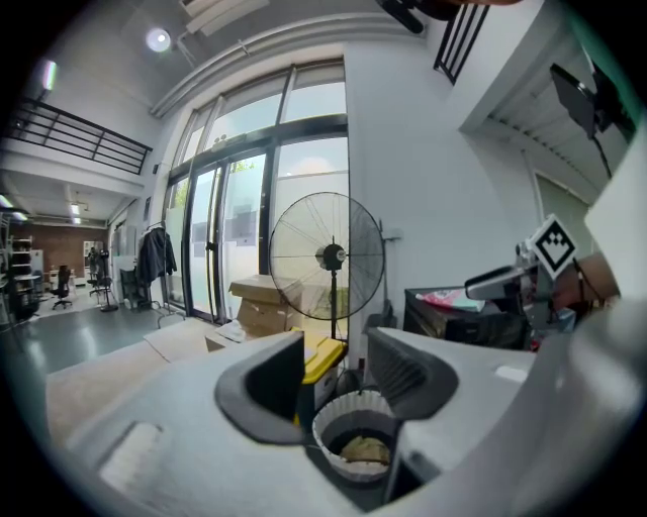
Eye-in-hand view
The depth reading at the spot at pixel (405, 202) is 1.14 meters.
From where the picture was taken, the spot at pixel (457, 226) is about 1.07 meters away.
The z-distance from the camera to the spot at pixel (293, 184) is 1.62 meters.
